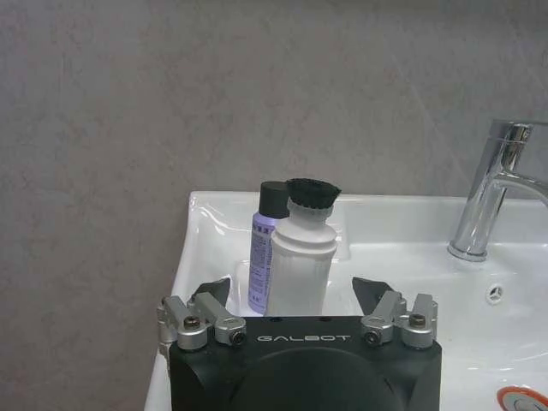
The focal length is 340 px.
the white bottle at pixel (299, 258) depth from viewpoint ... 18.5 cm
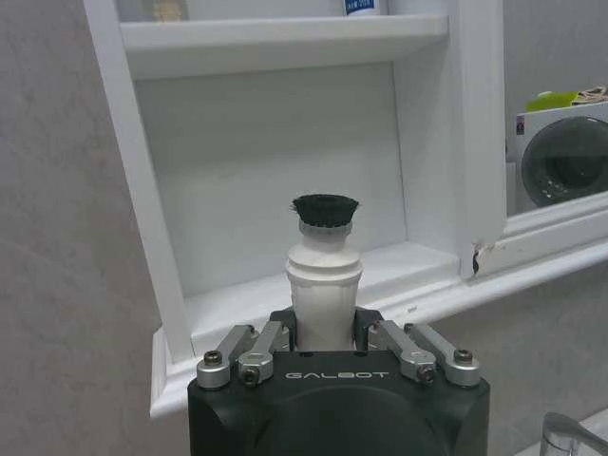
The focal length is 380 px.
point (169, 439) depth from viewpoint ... 38.3 cm
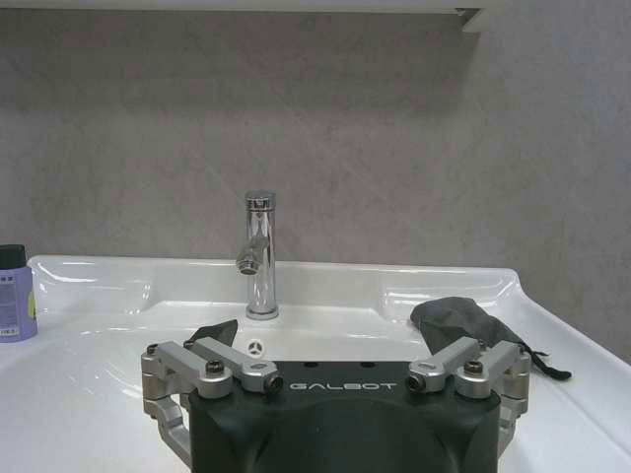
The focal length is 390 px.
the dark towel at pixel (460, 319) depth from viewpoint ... 46.3 cm
